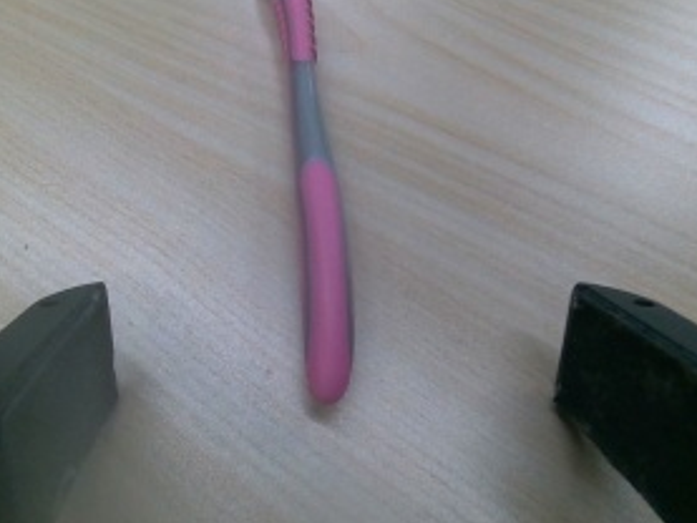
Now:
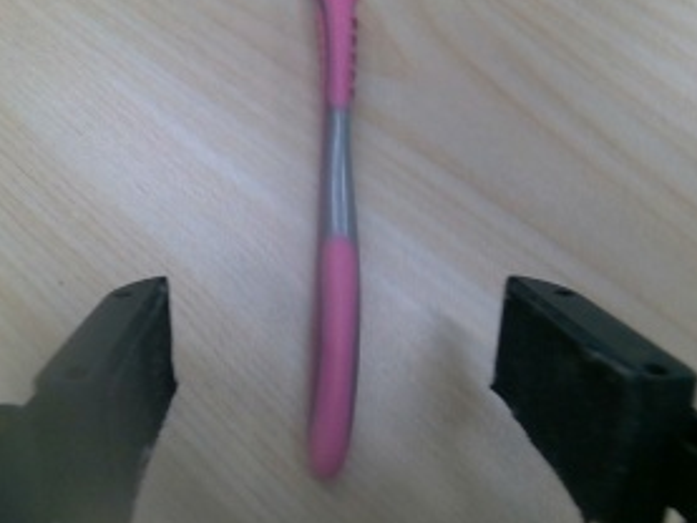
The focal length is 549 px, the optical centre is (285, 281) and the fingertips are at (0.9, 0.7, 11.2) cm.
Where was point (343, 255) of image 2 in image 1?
[322, 180]
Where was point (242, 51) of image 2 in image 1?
[207, 43]
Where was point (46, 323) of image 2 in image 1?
[9, 286]
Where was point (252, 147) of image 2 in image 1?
[223, 115]
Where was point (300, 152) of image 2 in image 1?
[271, 115]
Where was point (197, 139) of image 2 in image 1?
[167, 113]
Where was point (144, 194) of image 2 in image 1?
[115, 162]
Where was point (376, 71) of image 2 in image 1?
[334, 49]
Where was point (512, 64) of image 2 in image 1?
[465, 38]
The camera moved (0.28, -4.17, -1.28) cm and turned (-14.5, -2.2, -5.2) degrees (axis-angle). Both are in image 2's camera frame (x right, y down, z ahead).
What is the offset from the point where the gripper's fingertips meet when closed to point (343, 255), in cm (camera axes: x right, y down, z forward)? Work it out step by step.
Match in image 1: (322, 180)
Lens distortion: small
Without the rotation = (322, 180) rotated by (14.5, 2.2, 5.2) degrees = (364, 31)
Parallax in y = 31 − 255 = -224 px
Pixels from centre = 31 − 281 = -250 px
Depth = (focal length × move down − pixels from centre × move ahead) ÷ parallax = (549 × (-4.17) − (-250) × (-1.28)) ÷ (-224) = (-2289.33 − 320) ÷ (-224) = -2609.33 ÷ (-224) = 11.6 cm
Right of the camera = (x − centre x) × depth ÷ focal length = (343 − 285) × 11.6 ÷ 549 = 1.2 cm
Down from the camera = (y − centre y) × depth ÷ focal length = (255 − 281) × 11.6 ÷ 549 = -0.5 cm
Offset = (right, down, depth) − fingertips = (1.2, -0.5, 11.6) − (0.9, 0.7, 11.2) = (0.3, -1.2, 0.4) cm
Between the fingers? maybe
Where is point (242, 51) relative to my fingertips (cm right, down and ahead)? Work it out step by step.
Match in image 1: (207, 43)
Lens distortion: small
Without the rotation = (207, 43) rotated by (14.5, 2.2, 5.2) degrees = (250, -152)
Parallax in y = -152 − 51 = -203 px
Pixels from centre = -152 − 281 = -433 px
Depth = (focal length × move down − pixels from centre × move ahead) ÷ parallax = (549 × (-4.17) − (-433) × (-1.28)) ÷ (-203) = (-2289.33 − 554.24) ÷ (-203) = -2843.57 ÷ (-203) = 14.0 cm
Right of the camera = (x − centre x) × depth ÷ focal length = (242 − 285) × 14.0 ÷ 549 = -1.1 cm
Down from the camera = (y − centre y) × depth ÷ focal length = (51 − 281) × 14.0 ÷ 549 = -5.9 cm
Offset = (right, down, depth) − fingertips = (-1.1, -5.9, 14.0) − (0.9, 0.7, 11.2) = (-2.0, -6.6, 2.8) cm
Between the fingers? no
